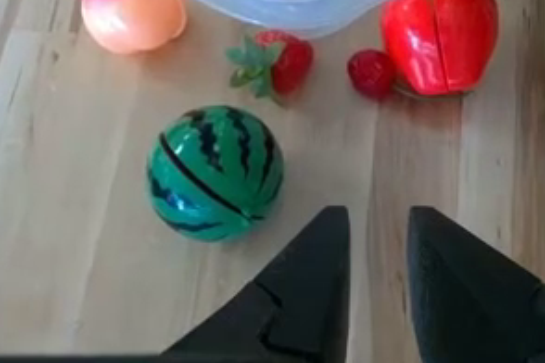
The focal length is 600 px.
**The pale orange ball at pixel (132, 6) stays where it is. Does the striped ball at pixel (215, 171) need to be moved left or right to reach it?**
left

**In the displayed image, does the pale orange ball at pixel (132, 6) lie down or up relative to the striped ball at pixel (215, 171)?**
up

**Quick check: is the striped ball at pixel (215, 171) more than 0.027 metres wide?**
Yes.

